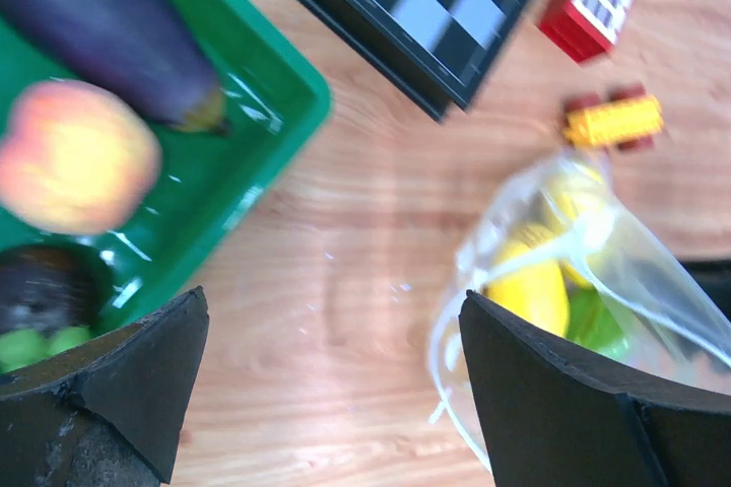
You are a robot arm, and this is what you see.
Prompt: If a flash went off at the camera, which object would its light reach last, the toy car or the eggplant?
Response: the toy car

Prompt: If the toy car is to end up where the eggplant is now, must it go left or right in the camera view?
Response: left

Prompt: From the viewpoint of someone looking out from the camera, is the eggplant on their left or right?
Response: left

Prompt: Suppose a cable pulls the toy car and the eggplant toward the lens at the same speed. Does the toy car arrive first?
Response: no

Prompt: Sideways bump of the toy car with the gripper: leading edge is left or right, camera view?
Response: right

